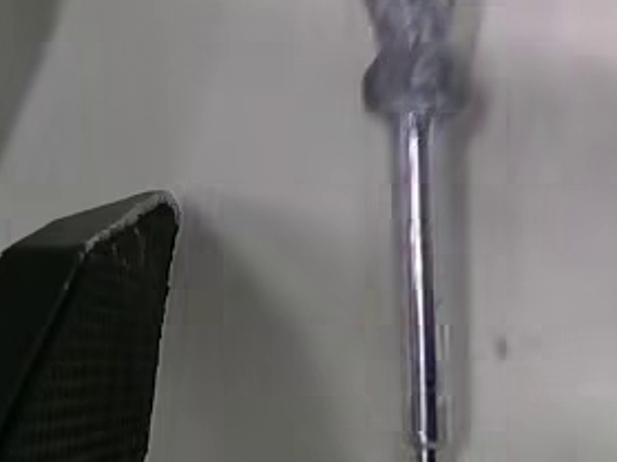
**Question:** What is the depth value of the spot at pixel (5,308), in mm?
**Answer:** 70 mm.

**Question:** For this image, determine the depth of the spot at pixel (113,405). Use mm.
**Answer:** 80 mm.

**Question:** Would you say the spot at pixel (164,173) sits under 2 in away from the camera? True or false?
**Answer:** False.

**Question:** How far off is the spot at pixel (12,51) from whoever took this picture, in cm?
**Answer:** 10.9 cm.

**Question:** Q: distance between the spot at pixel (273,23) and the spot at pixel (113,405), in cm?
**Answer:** 5.4 cm.

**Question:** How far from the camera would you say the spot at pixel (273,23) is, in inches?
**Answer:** 4.4 in.

